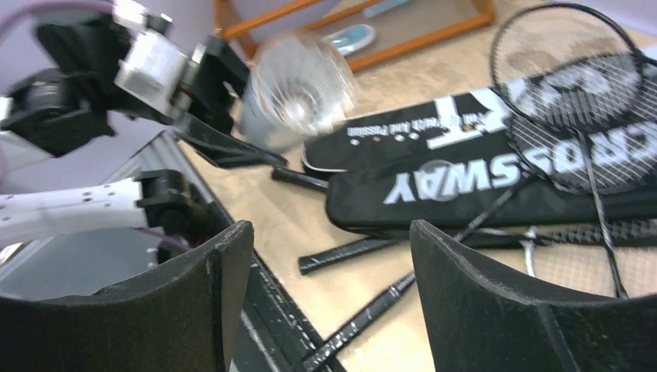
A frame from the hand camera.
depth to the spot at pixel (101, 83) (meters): 0.318
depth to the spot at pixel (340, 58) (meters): 0.225
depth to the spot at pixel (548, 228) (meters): 0.449
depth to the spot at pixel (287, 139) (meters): 0.252
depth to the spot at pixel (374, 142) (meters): 0.579
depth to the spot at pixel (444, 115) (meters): 0.563
